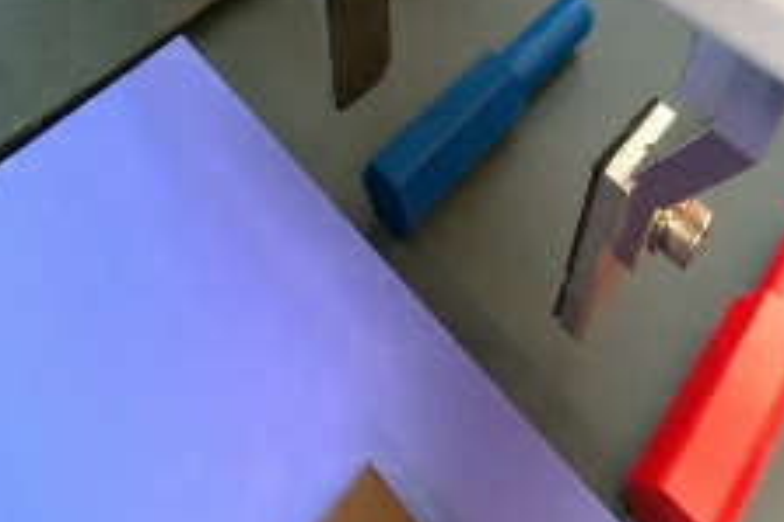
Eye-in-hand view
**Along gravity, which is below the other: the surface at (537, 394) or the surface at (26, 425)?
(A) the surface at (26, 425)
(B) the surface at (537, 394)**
B

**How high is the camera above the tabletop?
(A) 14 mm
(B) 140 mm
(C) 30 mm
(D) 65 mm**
B

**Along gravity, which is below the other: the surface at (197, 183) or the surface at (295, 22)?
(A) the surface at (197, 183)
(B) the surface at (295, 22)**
B

